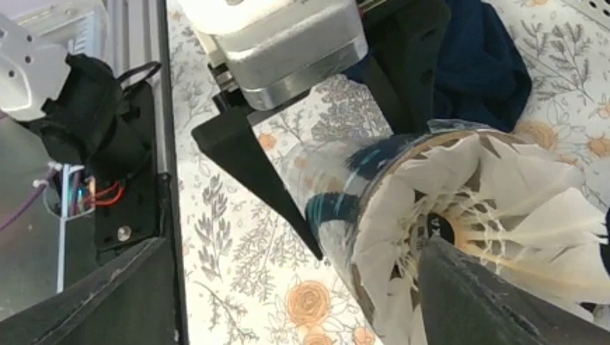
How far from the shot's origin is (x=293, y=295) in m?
0.528

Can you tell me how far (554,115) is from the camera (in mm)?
530

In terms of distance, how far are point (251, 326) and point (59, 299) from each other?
439 millimetres

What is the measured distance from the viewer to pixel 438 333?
128mm

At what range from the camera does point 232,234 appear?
0.575 m

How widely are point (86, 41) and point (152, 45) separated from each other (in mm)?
107

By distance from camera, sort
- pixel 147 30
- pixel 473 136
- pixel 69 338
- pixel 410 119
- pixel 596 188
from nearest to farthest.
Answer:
pixel 69 338 → pixel 473 136 → pixel 410 119 → pixel 596 188 → pixel 147 30

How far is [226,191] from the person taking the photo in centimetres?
60.0

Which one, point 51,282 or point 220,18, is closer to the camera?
point 220,18

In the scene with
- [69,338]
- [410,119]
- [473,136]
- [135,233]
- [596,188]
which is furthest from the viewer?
[135,233]

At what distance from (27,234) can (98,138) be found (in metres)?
0.183

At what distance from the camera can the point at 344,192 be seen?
19.7 cm

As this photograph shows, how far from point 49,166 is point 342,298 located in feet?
1.263

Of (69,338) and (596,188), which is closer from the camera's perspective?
(69,338)

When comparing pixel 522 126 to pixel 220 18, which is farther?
pixel 522 126

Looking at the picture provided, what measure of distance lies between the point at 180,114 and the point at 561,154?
0.389 m

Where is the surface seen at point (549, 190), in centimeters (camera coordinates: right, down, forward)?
(6.5, 0.5, 16.3)

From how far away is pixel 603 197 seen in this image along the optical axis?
485mm

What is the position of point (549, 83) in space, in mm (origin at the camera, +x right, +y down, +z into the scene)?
(218, -80, 545)

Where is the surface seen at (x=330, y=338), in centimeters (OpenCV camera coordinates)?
(2.1, 13.7, 50.0)

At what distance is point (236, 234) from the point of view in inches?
22.56

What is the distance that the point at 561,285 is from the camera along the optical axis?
0.166 metres

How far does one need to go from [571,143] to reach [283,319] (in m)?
0.285
